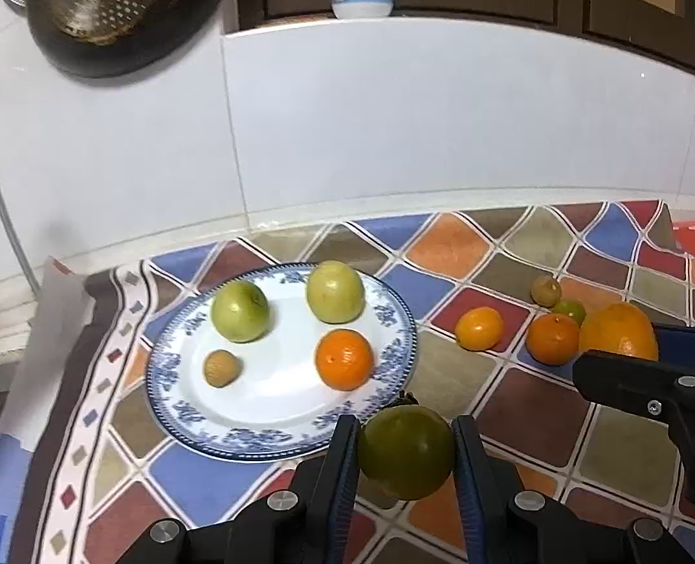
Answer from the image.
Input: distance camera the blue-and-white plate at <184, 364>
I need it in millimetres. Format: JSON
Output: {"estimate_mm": 300}
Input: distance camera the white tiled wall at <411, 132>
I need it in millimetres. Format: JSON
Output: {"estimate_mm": 376}
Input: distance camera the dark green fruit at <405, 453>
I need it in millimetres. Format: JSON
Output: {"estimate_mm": 94}
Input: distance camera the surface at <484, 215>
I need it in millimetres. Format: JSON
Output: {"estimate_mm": 395}
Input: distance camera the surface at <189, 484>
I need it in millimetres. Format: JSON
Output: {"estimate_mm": 214}
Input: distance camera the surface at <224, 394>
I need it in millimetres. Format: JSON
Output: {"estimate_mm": 274}
